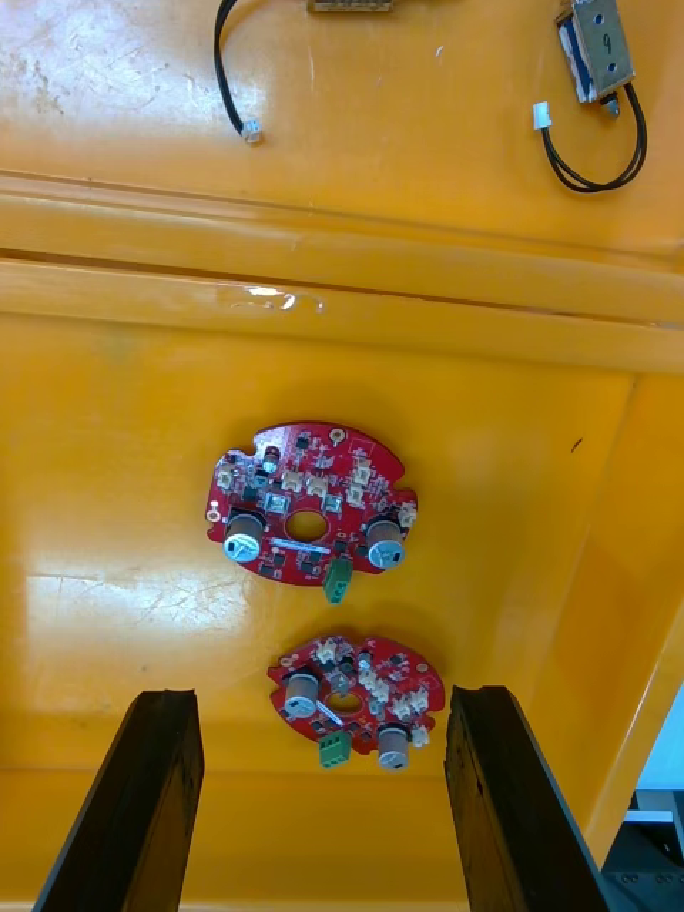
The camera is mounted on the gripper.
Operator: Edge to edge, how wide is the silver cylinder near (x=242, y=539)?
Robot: 1.5 centimeters
